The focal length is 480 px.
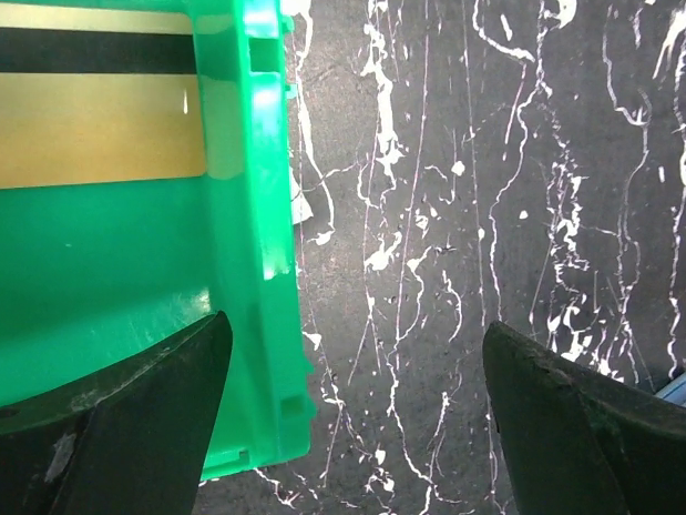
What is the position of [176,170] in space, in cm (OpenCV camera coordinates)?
(-5.9, -3.1, 17.4)

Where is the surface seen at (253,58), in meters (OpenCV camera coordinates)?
(-0.020, -0.044, 0.106)

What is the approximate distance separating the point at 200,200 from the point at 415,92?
10.0 centimetres

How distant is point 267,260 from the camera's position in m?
0.118

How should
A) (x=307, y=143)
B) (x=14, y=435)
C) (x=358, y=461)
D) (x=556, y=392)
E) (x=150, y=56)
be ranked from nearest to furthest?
1. (x=14, y=435)
2. (x=556, y=392)
3. (x=150, y=56)
4. (x=307, y=143)
5. (x=358, y=461)

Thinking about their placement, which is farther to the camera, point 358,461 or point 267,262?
point 358,461

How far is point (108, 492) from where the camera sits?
7.9cm

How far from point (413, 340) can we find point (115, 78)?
6.62 inches

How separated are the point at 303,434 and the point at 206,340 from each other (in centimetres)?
3.8

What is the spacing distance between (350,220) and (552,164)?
0.370 feet

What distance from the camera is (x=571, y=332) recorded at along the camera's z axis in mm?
280

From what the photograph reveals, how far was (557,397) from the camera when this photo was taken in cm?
8.9

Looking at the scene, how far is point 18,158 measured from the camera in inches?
6.15

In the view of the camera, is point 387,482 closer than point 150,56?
No

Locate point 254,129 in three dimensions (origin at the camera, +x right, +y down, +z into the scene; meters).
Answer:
(-0.020, -0.029, 0.108)

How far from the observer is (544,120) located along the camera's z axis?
23.1 centimetres

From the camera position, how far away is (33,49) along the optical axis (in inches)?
5.92

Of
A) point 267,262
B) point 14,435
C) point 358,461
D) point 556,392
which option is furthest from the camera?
point 358,461

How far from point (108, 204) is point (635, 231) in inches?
10.95

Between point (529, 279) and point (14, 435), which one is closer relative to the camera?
point (14, 435)

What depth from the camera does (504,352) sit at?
122mm

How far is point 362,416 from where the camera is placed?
0.788 feet

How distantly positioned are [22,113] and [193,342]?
0.098m
